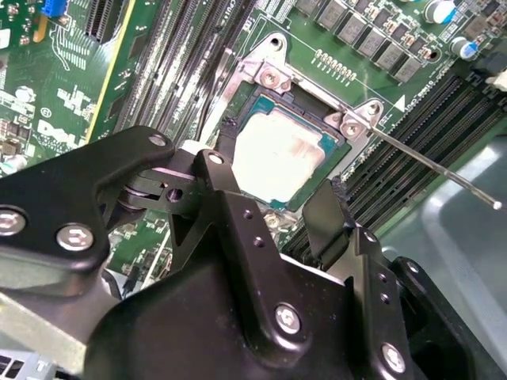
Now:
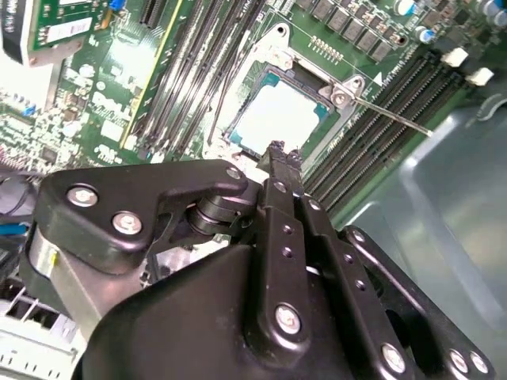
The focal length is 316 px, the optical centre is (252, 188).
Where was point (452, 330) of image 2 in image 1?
on the gripper
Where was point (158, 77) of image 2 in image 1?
[113, 105]
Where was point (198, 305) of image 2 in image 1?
on the gripper
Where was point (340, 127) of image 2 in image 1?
[350, 162]
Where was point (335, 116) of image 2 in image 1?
[345, 149]
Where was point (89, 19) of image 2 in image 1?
[7, 31]
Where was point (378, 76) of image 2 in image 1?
[400, 100]
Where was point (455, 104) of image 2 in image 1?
[498, 133]
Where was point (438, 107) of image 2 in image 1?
[476, 137]
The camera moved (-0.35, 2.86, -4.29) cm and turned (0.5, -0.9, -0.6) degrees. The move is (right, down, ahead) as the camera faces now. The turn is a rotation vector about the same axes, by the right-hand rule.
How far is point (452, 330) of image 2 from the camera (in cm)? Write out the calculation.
Same point in image 1: it moves with the camera, so can't triangulate
Estimated depth ≈ 8.9 cm
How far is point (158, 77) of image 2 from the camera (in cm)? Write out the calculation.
Same point in image 1: (113, 105)
Lens distortion: small
Without the rotation = (113, 105) rotated by (-0.5, 0.9, 0.6) degrees = (120, 107)
Disparity in x = 120 − 158 = -38 px
Pixels from centre = 120 − 252 = -132 px
Depth = (focal length × move right − pixels from centre × move ahead) / disparity = (316 × (-0.35) − (-132) × (-4.29)) / (-38) = (-110.6 − 566.28) / (-38) = -676.88 / (-38) = 17.8 cm
